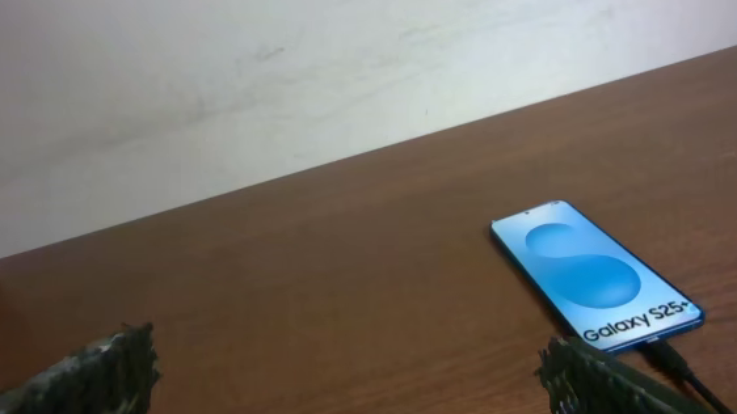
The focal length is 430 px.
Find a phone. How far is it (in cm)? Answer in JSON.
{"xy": [617, 303], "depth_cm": 28.1}
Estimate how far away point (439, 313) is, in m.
0.326
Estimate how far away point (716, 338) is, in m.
0.252
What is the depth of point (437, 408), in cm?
26.2
